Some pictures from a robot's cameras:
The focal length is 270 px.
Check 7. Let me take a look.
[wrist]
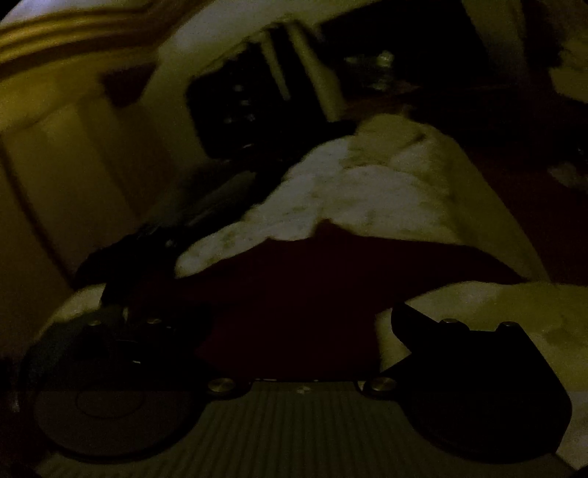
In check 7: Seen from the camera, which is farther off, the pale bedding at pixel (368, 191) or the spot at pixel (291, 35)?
The spot at pixel (291, 35).

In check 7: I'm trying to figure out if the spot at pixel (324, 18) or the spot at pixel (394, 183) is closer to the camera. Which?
The spot at pixel (394, 183).

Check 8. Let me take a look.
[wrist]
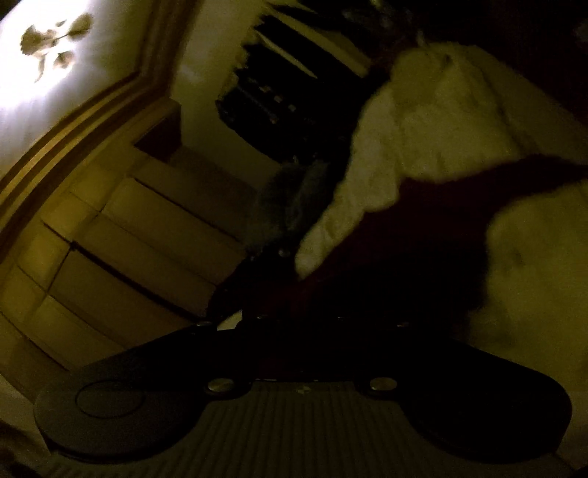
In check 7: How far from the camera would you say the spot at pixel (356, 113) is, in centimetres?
169 cm.

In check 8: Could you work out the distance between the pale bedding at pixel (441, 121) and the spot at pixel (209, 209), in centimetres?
197 cm.

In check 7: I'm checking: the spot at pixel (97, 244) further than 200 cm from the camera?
No.

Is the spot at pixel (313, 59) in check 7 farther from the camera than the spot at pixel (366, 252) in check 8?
Yes.

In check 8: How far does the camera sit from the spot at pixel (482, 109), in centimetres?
41 cm.

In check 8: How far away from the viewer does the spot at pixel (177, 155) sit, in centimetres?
282 cm.

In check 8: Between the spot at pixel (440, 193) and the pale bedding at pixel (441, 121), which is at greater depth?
The pale bedding at pixel (441, 121).

